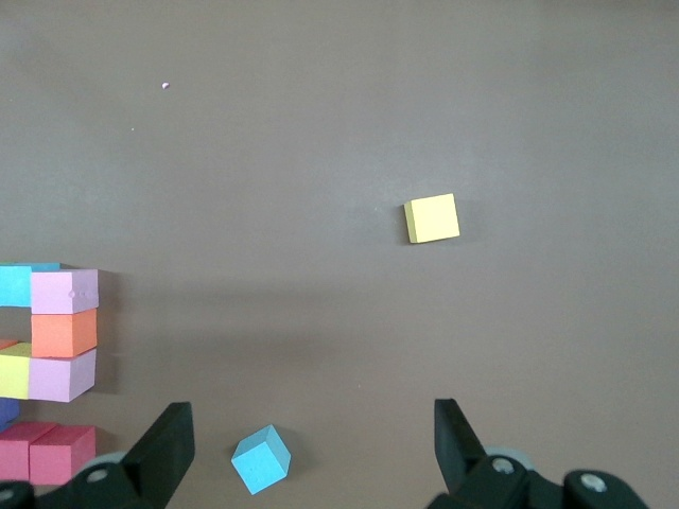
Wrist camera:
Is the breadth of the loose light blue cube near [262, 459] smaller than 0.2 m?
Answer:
yes
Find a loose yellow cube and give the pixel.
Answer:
[432, 218]
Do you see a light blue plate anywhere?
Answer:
no
